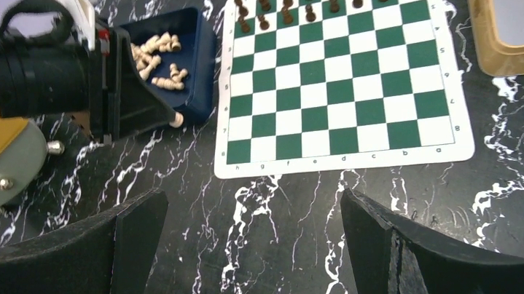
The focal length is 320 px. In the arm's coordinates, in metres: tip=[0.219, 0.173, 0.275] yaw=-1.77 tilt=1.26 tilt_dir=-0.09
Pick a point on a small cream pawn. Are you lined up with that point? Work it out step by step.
Small cream pawn: pixel (178, 122)
Where the gripper would land if lowered straight down: (331, 246)
Gap right in the image ≈ -0.149 m
Gap up in the image ≈ 0.135 m
Image right, in the arm's axes = (cos(yaw), sin(yaw)) = (cos(-1.77), sin(-1.77)) = (-0.198, -0.980)
Image up, in the arm's axes = (-sin(yaw), cos(yaw)) = (0.980, -0.198)
Move = gap right × image right + gap up × image up = -0.149 × (-0.198, -0.980) + 0.135 × (0.980, -0.198) = (0.162, 0.119) m
Goal = tip + move = (0.219, 0.173) + (0.162, 0.119) = (0.381, 0.292) m
Length of the move = √(0.162² + 0.119²) = 0.201 m
Lined up (within 0.02 m)? 0.201 ≥ 0.02, so no
